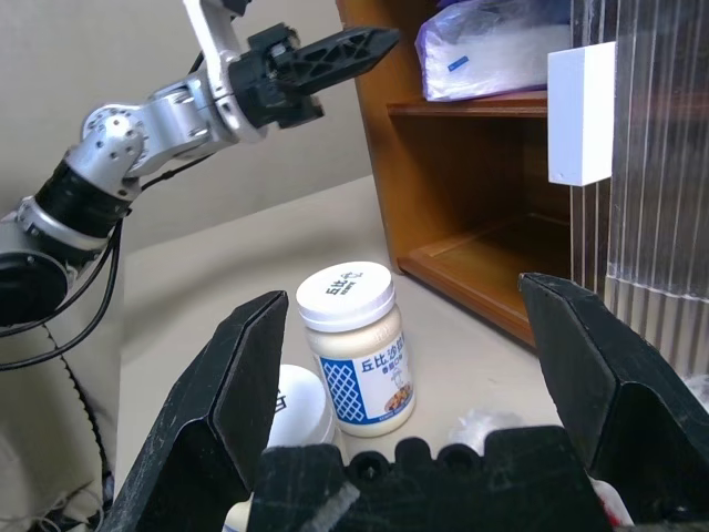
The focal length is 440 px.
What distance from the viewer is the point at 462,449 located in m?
0.06

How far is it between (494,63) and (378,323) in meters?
0.18

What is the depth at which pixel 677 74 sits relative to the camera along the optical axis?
0.545ft

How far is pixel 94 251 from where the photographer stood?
0.34m

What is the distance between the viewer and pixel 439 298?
0.38m

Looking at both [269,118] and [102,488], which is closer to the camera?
[269,118]

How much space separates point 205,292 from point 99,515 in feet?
2.99

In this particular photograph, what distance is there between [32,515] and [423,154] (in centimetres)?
110.2

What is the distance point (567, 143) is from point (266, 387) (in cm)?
17.0

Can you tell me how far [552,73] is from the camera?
18.4cm

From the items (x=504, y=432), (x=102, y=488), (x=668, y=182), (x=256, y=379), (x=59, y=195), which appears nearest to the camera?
(x=504, y=432)

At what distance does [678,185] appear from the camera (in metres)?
0.18

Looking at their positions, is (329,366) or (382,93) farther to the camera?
(382,93)

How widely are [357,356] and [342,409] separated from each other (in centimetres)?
3.9

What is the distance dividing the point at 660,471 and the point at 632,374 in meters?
0.01

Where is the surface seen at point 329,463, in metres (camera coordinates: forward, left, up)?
(0.062, 0.003, -0.028)

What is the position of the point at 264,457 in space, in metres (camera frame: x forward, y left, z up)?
(0.061, 0.012, -0.027)

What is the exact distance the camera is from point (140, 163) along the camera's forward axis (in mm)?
315

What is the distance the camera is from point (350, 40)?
279 mm

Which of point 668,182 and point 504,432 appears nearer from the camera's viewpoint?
point 504,432

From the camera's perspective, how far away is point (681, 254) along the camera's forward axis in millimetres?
184

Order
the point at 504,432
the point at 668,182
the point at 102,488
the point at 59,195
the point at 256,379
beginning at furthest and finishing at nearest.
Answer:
1. the point at 102,488
2. the point at 59,195
3. the point at 668,182
4. the point at 256,379
5. the point at 504,432

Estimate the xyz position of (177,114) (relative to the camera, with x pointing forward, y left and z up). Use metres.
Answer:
(0.304, 0.123, 0.106)
